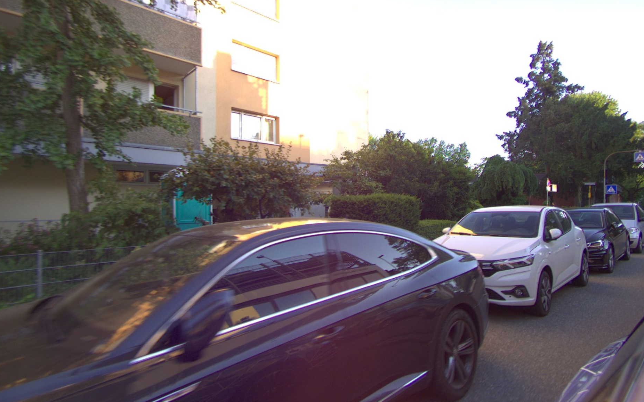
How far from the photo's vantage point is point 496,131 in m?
44.2

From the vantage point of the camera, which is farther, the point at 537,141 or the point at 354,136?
the point at 537,141

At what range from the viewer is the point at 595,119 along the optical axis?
116 ft

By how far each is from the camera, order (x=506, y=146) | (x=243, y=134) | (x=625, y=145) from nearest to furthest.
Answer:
1. (x=243, y=134)
2. (x=625, y=145)
3. (x=506, y=146)

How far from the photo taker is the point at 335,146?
1932 cm

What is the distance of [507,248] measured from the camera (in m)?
4.82

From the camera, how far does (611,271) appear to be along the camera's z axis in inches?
305

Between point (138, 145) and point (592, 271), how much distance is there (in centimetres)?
1156

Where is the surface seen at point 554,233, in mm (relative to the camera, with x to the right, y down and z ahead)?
(3464, 469, 5242)

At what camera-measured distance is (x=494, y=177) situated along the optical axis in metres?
36.1

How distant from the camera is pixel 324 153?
61.7ft

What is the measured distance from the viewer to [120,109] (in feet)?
17.8

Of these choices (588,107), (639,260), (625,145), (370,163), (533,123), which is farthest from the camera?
(533,123)

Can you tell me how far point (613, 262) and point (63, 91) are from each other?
11.2m

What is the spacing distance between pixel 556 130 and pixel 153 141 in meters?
39.6

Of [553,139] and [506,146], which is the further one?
[506,146]

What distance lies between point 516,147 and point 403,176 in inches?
1370

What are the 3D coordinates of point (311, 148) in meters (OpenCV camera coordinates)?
(-0.59, -2.64, 18.14)

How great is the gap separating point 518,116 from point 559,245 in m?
43.6

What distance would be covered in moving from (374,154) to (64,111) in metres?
9.35

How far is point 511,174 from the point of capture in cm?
3373

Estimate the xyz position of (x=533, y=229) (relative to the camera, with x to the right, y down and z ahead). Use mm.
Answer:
(3772, 484, 6258)

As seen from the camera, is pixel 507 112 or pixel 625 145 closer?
pixel 625 145
